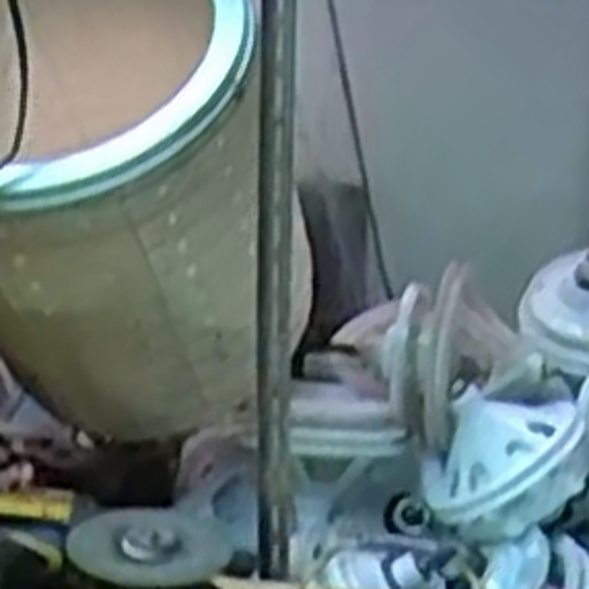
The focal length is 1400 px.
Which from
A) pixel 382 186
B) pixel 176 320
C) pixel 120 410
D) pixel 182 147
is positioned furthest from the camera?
pixel 382 186

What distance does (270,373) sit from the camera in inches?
38.90

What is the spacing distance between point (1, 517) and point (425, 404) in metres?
0.38

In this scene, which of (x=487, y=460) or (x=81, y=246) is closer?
(x=81, y=246)

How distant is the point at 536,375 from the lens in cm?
119.3

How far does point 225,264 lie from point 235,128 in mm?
115

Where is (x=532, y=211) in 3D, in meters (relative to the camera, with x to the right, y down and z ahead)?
(0.248, -0.087, 1.443)

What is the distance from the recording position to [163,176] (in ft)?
3.10

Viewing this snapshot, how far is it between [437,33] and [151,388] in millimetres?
442

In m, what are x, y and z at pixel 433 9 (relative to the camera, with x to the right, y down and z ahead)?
(0.128, -0.263, 1.281)

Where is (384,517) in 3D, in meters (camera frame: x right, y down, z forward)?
(0.075, 0.186, 1.161)

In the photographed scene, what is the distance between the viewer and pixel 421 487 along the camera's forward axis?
1.21 metres

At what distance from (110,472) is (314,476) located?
0.20 meters

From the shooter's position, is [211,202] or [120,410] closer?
[211,202]

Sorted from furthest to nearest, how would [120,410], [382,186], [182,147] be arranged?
[382,186] → [120,410] → [182,147]

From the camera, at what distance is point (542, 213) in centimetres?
144.3

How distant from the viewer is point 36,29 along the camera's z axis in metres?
1.14

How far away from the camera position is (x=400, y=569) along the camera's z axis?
3.521ft

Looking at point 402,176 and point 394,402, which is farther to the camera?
point 402,176

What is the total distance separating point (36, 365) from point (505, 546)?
1.296 feet

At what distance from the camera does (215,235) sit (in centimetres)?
100.1

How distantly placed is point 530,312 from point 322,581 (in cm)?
33.0

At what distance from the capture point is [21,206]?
91.7 cm
